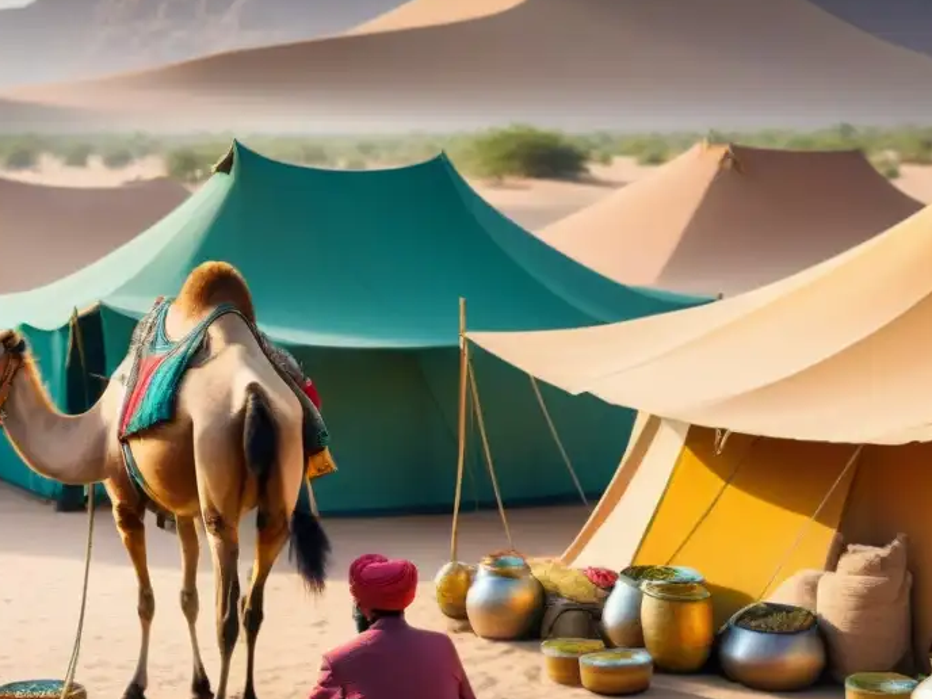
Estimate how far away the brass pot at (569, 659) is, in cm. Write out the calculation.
Endpoints: (540, 648), (604, 648)
Actual size ≈ 28.9 cm
Size in the image = 604 - 540 = 64 px
Focal length ≈ 1690 px
Distance = focal length * actual size / size in the image = 1690 * 28.9 / 64 = 763.1 cm
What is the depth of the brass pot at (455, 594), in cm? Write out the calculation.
Endpoints: (459, 561), (448, 618)
Actual size ≈ 29.9 cm
Size in the image = sqrt((459 - 448)^2 + (618 - 561)^2) = 58 px
Distance = focal length * actual size / size in the image = 1690 * 29.9 / 58 = 871.2 cm
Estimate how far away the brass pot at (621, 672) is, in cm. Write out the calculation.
Endpoints: (579, 672), (653, 672)
Actual size ≈ 32.3 cm
Size in the image = 653 - 579 = 74 px
Distance = focal length * actual size / size in the image = 1690 * 32.3 / 74 = 737.7 cm
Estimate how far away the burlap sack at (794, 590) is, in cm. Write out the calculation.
Endpoints: (764, 599), (815, 610)
Actual size ≈ 23.6 cm
Size in the image = sqrt((815 - 764)^2 + (610 - 599)^2) = 52 px
Distance = focal length * actual size / size in the image = 1690 * 23.6 / 52 = 767.0 cm
